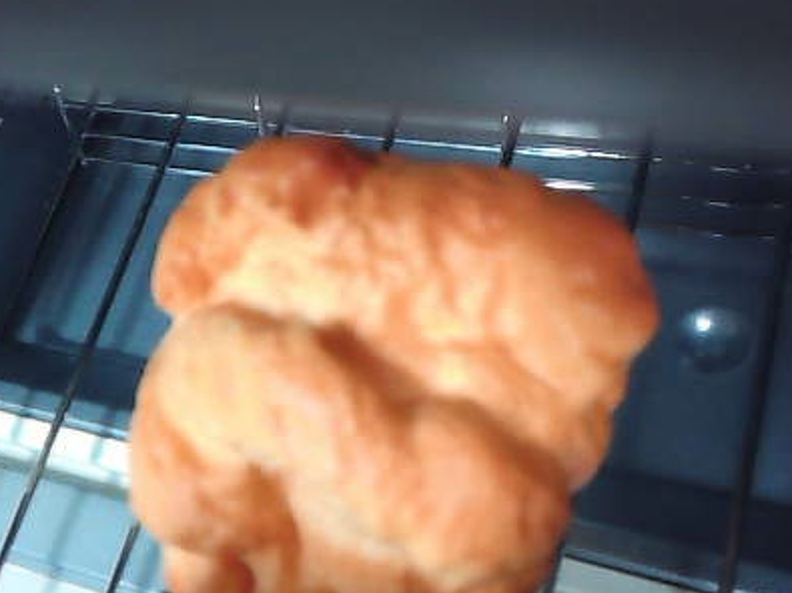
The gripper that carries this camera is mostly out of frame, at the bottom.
depth reading for the bread seen at <385, 381> (centimetres) ... 8.4
TCP lateral offset to the bread seen at <385, 381> (centimetres) ... right: 0.3
Gripper-view vertical move to the bread seen at <385, 381> ... up
